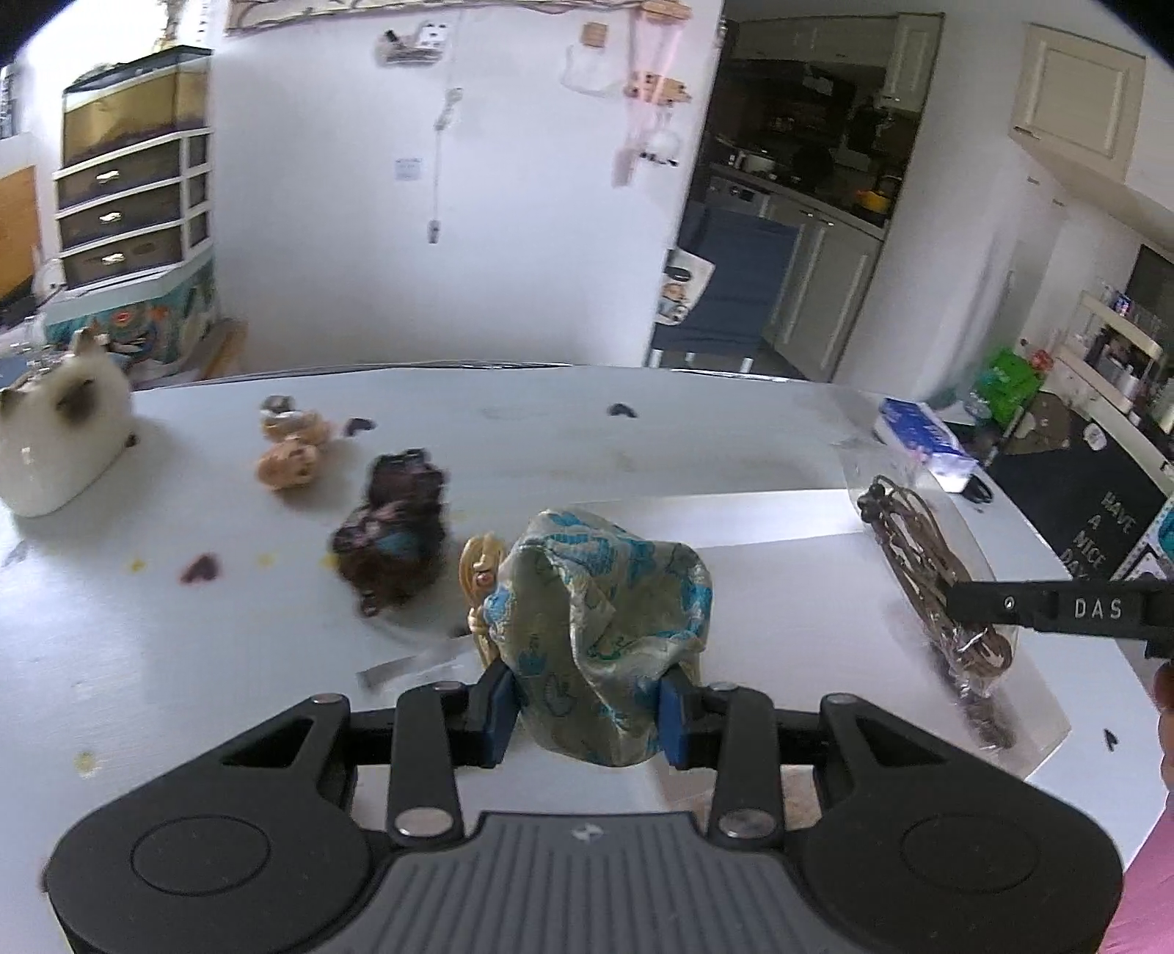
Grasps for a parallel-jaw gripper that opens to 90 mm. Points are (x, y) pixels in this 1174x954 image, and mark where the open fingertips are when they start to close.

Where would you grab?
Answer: [[252, 443], [338, 441]]

